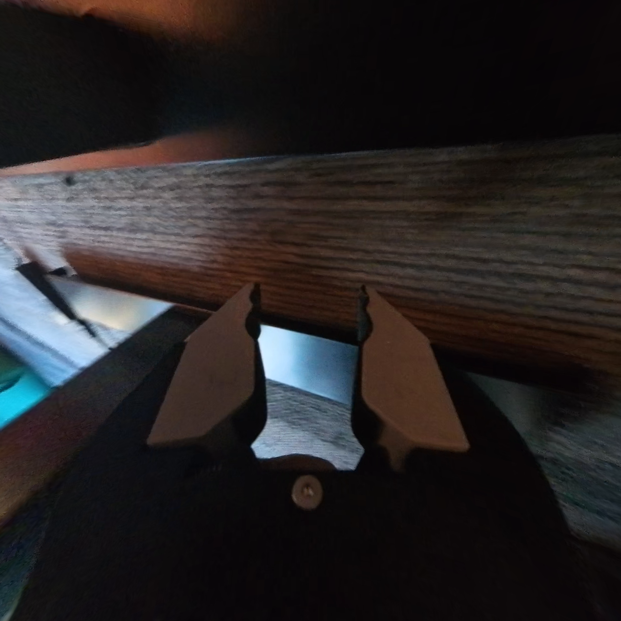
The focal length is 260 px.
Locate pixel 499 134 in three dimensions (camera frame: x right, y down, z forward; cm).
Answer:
(6.5, -6.1, 9.0)

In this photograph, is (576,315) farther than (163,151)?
No

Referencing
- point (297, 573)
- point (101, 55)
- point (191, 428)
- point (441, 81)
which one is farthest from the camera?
point (101, 55)

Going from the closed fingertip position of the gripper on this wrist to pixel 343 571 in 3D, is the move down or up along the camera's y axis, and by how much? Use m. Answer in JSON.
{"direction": "down", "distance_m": 0.056}

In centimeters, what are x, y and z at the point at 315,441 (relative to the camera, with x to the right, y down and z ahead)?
(0.7, 18.7, 37.2)

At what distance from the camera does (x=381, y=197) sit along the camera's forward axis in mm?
146

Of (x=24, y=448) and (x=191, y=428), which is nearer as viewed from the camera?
(x=191, y=428)

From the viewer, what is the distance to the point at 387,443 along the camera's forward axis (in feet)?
0.219

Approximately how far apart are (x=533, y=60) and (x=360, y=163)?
7.4 centimetres

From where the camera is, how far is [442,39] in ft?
0.272

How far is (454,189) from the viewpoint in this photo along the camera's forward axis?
128 millimetres

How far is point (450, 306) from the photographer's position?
0.165m

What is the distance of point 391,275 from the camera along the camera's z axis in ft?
0.559

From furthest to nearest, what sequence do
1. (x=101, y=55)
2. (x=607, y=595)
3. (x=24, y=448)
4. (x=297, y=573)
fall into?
(x=607, y=595), (x=24, y=448), (x=101, y=55), (x=297, y=573)

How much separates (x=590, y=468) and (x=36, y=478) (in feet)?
1.185

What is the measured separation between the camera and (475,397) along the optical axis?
2.86 inches

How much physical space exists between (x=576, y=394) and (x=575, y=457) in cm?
7.0

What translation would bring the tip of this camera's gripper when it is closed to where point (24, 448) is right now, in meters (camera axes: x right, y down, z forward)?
(-0.174, 0.099, 0.006)

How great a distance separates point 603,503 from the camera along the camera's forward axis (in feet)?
0.679

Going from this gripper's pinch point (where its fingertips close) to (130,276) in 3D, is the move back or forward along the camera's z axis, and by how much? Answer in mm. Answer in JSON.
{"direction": "forward", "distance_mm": 171}

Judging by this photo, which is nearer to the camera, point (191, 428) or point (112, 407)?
point (191, 428)

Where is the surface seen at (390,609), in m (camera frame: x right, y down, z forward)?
(0.012, 0.043, 0.038)

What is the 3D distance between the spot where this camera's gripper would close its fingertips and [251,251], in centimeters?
8.3

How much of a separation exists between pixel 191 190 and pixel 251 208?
56 mm

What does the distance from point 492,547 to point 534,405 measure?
147 millimetres

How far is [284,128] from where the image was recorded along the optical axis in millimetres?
121

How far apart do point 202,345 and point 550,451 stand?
0.863 feet
